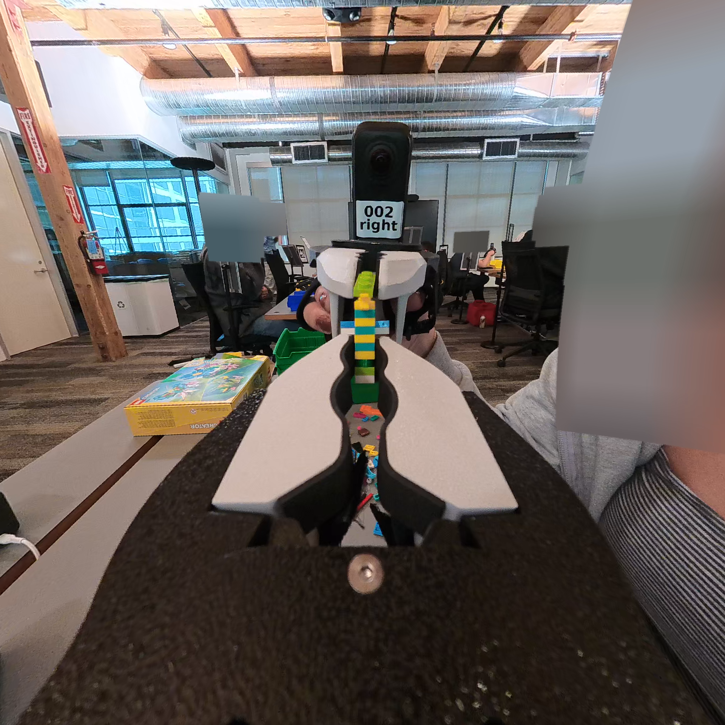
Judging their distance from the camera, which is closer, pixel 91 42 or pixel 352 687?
pixel 352 687

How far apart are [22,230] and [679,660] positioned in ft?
18.609

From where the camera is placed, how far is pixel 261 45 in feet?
12.551

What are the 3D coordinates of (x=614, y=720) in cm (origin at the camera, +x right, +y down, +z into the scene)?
(3.0, 4.3, 3.7)

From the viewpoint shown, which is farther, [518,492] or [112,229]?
[112,229]

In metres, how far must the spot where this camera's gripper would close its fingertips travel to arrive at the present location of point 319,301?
0.072

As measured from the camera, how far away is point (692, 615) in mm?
220

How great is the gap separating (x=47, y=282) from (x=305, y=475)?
5.565 meters

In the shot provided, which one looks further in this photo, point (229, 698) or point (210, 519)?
point (210, 519)

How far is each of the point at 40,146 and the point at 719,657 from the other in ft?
13.870

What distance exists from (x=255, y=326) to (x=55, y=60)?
13.907ft

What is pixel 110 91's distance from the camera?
3492 mm

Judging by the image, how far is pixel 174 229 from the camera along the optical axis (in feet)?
15.967

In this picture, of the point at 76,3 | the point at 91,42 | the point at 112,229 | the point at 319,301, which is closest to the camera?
the point at 319,301

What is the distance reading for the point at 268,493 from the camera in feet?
0.214

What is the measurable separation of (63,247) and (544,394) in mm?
3973

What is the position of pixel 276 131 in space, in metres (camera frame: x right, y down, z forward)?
(-1.303, -3.482, 4.594)

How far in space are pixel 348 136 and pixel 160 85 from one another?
2.499 metres

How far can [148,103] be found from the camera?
382.4cm

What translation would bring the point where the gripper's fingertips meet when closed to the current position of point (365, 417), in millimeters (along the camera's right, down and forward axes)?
(5, 117, 454)

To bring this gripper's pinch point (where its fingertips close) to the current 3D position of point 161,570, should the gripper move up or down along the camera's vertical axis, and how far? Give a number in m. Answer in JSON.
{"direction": "down", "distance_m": 0.046}

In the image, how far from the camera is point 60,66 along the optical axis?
3.398 metres

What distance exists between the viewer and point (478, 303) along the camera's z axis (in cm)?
416.5

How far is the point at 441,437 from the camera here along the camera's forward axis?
79mm

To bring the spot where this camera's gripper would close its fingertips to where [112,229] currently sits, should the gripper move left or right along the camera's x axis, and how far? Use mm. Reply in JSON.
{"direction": "left", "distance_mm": 3827}

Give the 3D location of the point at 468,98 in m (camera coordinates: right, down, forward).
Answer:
(1.393, -3.469, 4.001)

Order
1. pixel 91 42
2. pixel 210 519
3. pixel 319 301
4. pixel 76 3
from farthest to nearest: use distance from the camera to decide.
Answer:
1. pixel 91 42
2. pixel 76 3
3. pixel 319 301
4. pixel 210 519
